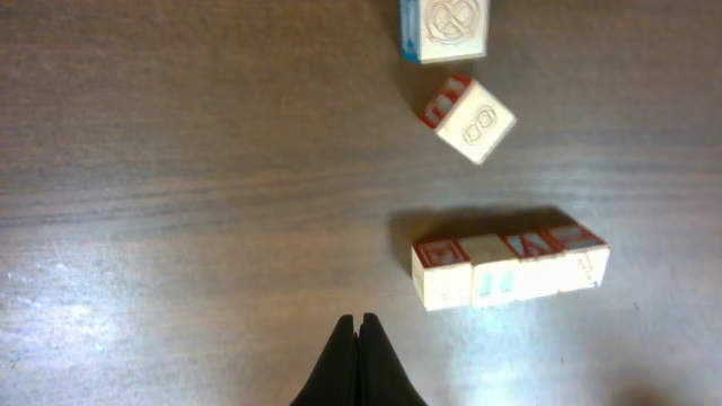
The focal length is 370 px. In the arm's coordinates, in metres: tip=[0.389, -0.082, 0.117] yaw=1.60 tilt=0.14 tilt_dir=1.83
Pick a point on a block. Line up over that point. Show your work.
Block: at (465, 114)
Going straight down, the gripper lands at: (330, 172)
Offset right in the image ≈ 0.063 m
Offset up in the image ≈ 0.038 m
Image right, in the arm's axes = (cos(yaw), sin(yaw)) = (cos(1.60), sin(1.60)) = (-0.029, 1.000)
Image up, in the arm's axes = (-sin(yaw), cos(yaw)) = (-1.000, -0.029)
Move = offset right × image right + offset up × image up = 0.063 × (-0.029, 1.000) + 0.038 × (-1.000, -0.029) = (-0.040, 0.062) m
New position = tip + move = (0.389, -0.082) + (-0.040, 0.062) = (0.349, -0.020) m
Distance to move = √((-0.040)² + 0.062²) = 0.074 m
Lined up before the move (within 0.02 m)? 0.074 ≥ 0.02, so no
